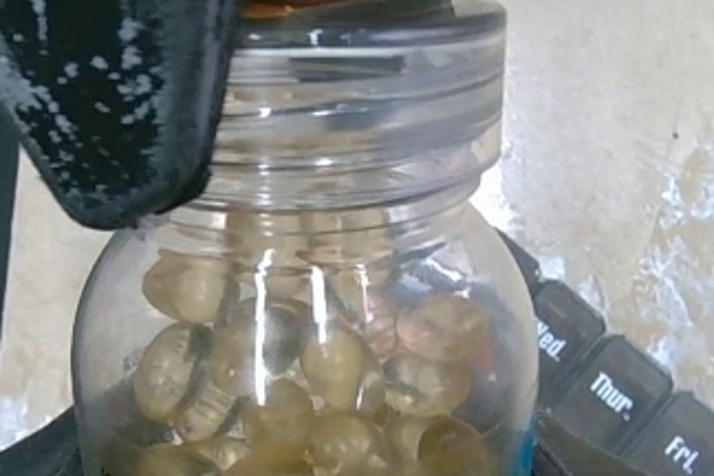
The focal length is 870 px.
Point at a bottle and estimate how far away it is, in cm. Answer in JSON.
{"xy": [307, 369], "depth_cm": 8.6}
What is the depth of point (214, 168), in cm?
8.2
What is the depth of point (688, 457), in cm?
28.0
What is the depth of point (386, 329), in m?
0.09
